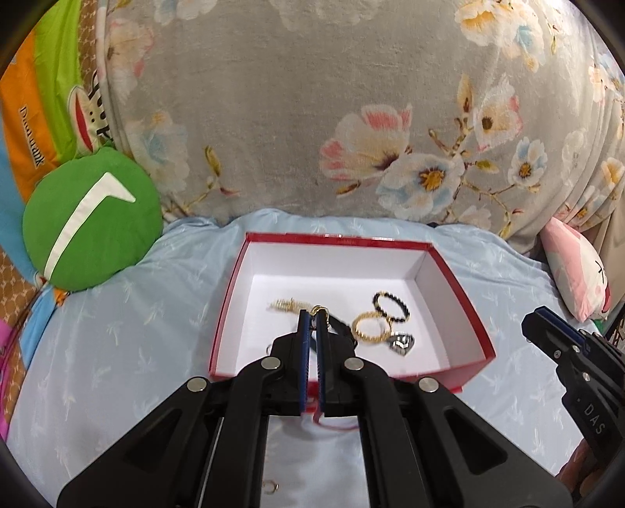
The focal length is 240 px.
Please give distance of pixel (229, 58) from the grey floral blanket at (313, 117). (Unit: cm) Roughly is fine. Use a full sentence.
The distance of pixel (229, 58) from the grey floral blanket at (313, 117) is about 19 cm.
Please give distance of the pale blue bedsheet at (117, 352) from the red box at (461, 308). (Unit: cm) Roughly is fine. Use a full sentence.
The distance of the pale blue bedsheet at (117, 352) from the red box at (461, 308) is about 52 cm.
Please give distance of pixel (341, 345) from the dark heart pendant at (401, 342). (Unit: cm) Roughly is fine. Use a full sentence.
The distance of pixel (341, 345) from the dark heart pendant at (401, 342) is about 27 cm.
